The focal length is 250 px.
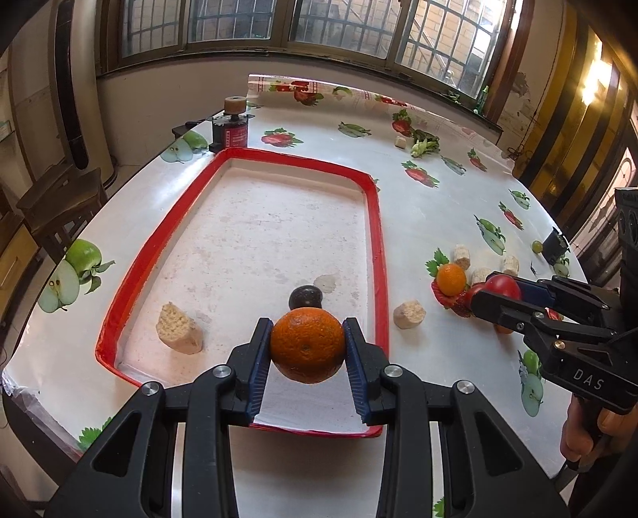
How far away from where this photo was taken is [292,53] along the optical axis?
0.942m

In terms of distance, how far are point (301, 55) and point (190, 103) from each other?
74.1cm

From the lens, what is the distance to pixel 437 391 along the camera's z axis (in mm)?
70

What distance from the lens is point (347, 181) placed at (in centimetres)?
31.8

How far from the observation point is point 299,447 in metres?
0.133

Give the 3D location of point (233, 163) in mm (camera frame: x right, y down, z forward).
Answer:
(-102, -138, 316)

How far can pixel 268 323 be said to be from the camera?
0.373 feet

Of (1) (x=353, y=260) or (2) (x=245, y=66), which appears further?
(2) (x=245, y=66)

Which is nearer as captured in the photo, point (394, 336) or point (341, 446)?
point (341, 446)

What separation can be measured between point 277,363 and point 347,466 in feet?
0.358

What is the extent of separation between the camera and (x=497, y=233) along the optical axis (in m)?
0.347

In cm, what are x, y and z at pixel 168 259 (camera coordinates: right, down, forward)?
(-13.2, -0.2, 20.9)

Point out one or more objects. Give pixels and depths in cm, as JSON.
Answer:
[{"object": "red tray", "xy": [377, 223], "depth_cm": 25.1}]

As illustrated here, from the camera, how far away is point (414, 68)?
102.6cm

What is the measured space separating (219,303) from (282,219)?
0.385 feet

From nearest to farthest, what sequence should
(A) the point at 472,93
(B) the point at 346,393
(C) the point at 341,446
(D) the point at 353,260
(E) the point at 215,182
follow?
1. (C) the point at 341,446
2. (B) the point at 346,393
3. (D) the point at 353,260
4. (E) the point at 215,182
5. (A) the point at 472,93

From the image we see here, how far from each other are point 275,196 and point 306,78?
1180mm

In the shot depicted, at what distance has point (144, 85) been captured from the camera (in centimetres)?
103.5
